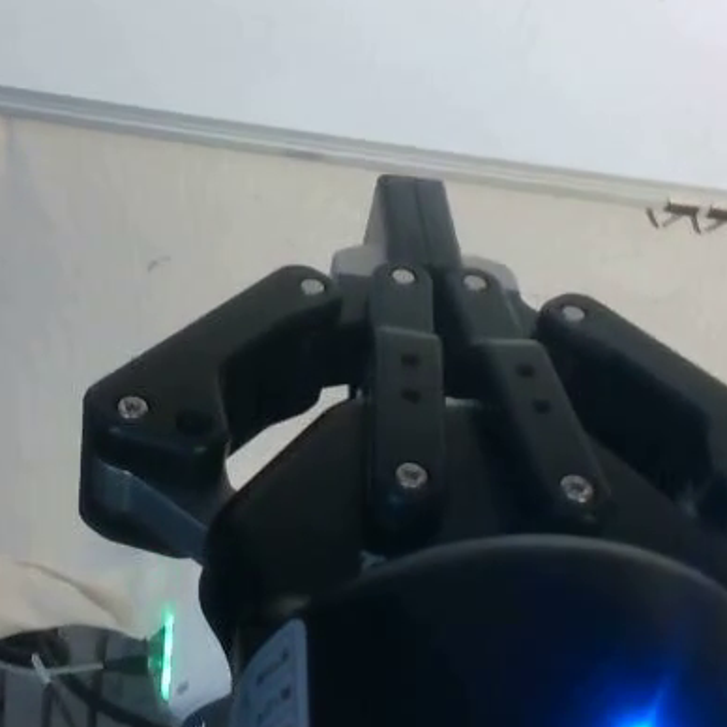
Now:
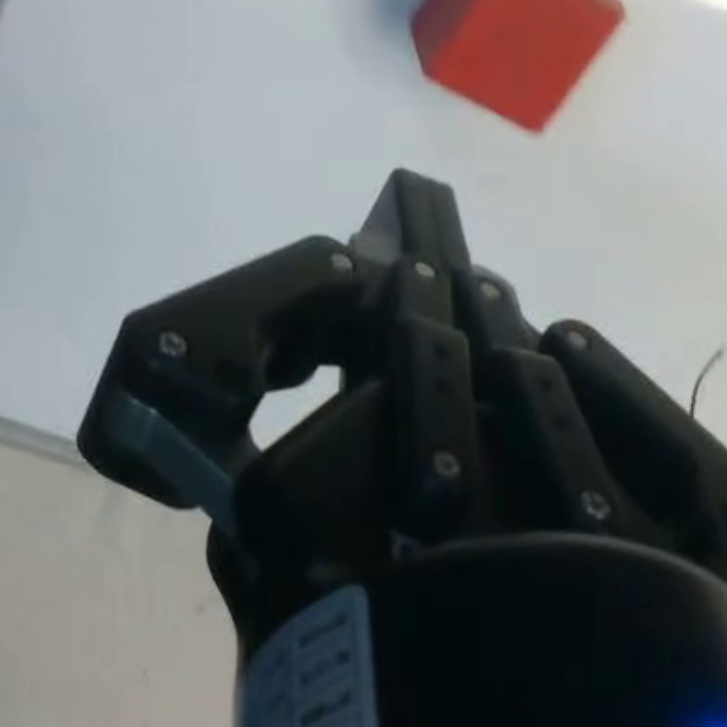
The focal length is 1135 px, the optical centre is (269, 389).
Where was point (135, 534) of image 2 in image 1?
[51, 189]
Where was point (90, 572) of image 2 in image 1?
[29, 245]
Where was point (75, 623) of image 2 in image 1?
[41, 311]
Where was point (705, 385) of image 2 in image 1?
out of view
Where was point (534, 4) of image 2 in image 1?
out of view
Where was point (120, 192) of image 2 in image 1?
out of view
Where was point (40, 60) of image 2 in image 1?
out of view
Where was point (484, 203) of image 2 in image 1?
out of view
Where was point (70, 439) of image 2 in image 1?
out of view
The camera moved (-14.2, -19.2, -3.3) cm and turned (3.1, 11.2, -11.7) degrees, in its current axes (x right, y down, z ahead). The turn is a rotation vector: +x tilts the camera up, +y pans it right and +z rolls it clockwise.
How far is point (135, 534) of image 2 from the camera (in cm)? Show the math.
Match in image 1: (51, 189)
Lens distortion: small
Without the rotation = (51, 189) rotated by (-3.1, -11.2, 11.7) degrees = (-144, 177)
Parallax in y = 177 - 534 = -357 px
Pixels from centre = 177 - 389 = -212 px
Depth = (focal length * move down - pixels from centre * move ahead) / parallax = (1135 * (-19.2) - (-212) * (-3.3)) / (-357) = (-21792 - 699.6) / (-357) = -22491.6 / (-357) = 63.0 cm
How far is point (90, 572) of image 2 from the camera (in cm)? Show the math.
Match in image 1: (29, 245)
Lens distortion: small
Without the rotation = (29, 245) rotated by (-3.1, -11.2, 11.7) degrees = (-181, 229)
Parallax in y = 229 - 572 = -343 px
Pixels from centre = 229 - 389 = -160 px
Depth = (focal length * move down - pixels from centre * move ahead) / parallax = (1135 * (-19.2) - (-160) * (-3.3)) / (-343) = (-21792 - 528) / (-343) = -22320 / (-343) = 65.1 cm
